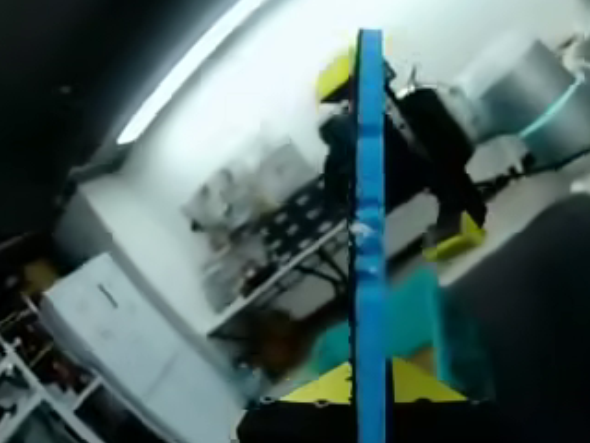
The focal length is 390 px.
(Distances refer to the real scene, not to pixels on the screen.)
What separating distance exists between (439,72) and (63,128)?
343.1 centimetres

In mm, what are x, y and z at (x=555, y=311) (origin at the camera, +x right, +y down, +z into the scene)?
(422, 154, 525)

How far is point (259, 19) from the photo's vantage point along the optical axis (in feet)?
9.639

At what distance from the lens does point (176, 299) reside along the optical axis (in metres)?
3.348

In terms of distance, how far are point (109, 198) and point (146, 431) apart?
6.824 ft

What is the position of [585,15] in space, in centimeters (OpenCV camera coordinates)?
(226.3, -171.5, 217.9)

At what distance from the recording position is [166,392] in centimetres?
273.5

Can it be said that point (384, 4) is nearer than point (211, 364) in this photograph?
Yes

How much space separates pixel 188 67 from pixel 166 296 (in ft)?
6.310

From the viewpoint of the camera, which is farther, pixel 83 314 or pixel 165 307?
pixel 165 307

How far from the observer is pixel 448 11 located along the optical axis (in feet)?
8.271

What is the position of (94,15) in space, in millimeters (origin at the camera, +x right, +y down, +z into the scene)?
(-1696, -1577, 2515)

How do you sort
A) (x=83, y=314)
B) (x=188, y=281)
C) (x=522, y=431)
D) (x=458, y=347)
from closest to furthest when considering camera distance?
(x=522, y=431) < (x=458, y=347) < (x=83, y=314) < (x=188, y=281)

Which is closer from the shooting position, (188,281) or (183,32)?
(183,32)

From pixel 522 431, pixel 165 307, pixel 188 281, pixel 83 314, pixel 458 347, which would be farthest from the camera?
pixel 188 281

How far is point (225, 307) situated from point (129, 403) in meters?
1.356

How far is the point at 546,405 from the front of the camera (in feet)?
1.322

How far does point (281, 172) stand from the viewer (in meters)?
2.961

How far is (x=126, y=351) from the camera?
106.48 inches

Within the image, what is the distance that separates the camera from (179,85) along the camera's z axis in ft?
10.267

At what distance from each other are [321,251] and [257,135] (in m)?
1.157

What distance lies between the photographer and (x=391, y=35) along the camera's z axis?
2.703 meters

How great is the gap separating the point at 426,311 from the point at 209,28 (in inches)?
107.90
